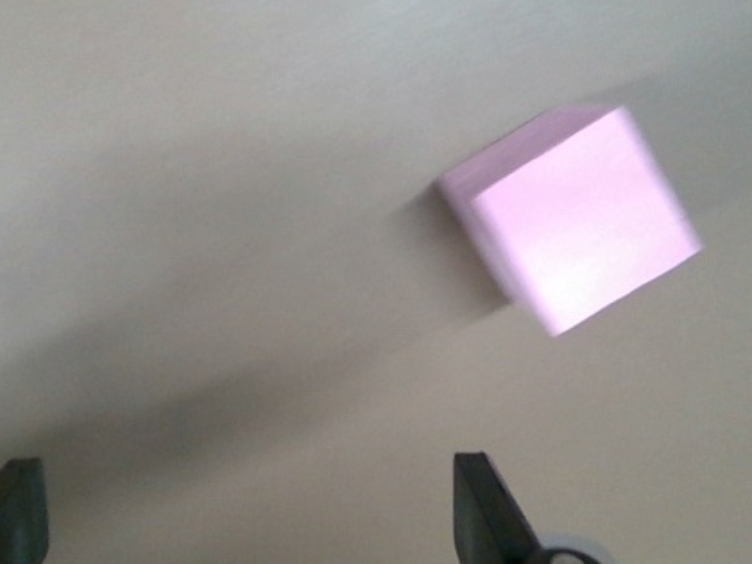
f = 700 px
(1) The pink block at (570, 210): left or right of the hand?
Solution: Right.
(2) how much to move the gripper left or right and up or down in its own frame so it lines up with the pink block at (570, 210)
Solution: Right by 10.8 centimeters, up by 5.1 centimeters.
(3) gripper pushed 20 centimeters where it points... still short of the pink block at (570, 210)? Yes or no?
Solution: No.
